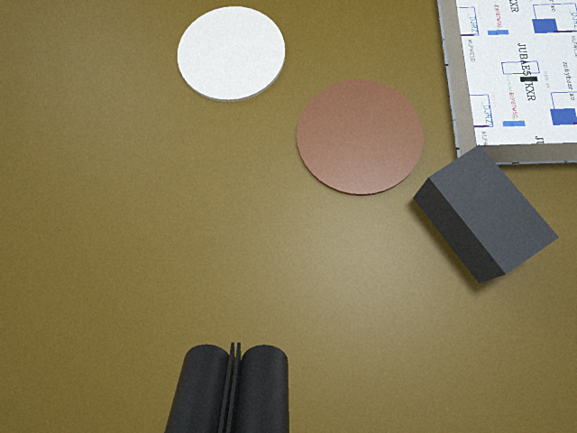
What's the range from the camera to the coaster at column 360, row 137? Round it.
32 cm.
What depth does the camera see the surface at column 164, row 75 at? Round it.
35 cm.
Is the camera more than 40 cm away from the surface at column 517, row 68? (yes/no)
No.
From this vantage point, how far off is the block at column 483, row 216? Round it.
26 cm.
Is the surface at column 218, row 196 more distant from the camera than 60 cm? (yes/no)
No.
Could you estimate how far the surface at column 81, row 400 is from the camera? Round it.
28 cm.
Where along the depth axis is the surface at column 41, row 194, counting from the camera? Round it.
32 cm.
